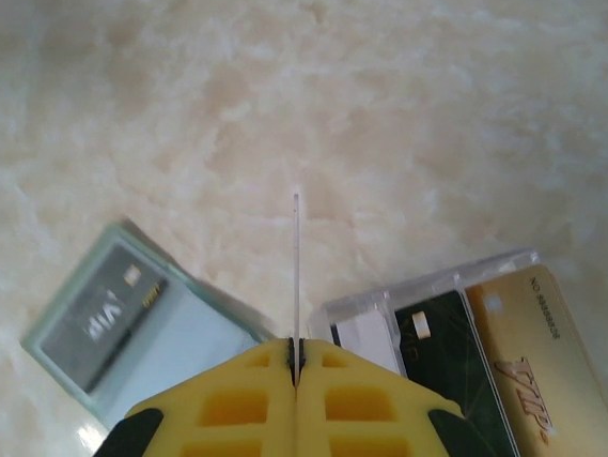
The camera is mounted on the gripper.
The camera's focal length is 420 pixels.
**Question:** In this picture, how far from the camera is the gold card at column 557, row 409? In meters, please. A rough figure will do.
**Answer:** 0.16 m

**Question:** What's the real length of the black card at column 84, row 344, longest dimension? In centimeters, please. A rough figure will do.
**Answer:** 9 cm

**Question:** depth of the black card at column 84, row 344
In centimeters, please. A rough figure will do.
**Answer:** 28 cm

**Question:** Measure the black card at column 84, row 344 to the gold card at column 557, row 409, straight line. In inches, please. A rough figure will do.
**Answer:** 11 in

